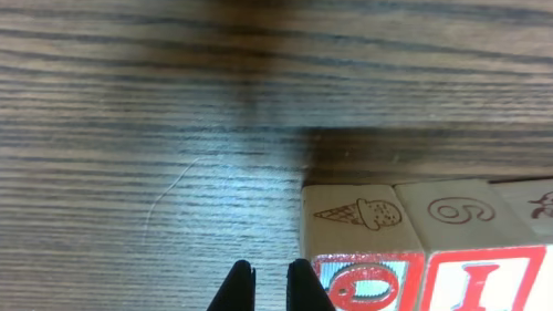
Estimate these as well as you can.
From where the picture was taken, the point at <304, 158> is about 4.4 inches away.
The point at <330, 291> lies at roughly 3.8 inches from the camera.
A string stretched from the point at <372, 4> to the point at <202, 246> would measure 3.8 inches.
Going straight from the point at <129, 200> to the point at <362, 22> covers 3.6 inches.
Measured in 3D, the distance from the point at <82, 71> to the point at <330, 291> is 3.5 inches.
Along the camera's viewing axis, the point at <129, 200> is 4.7 inches out.
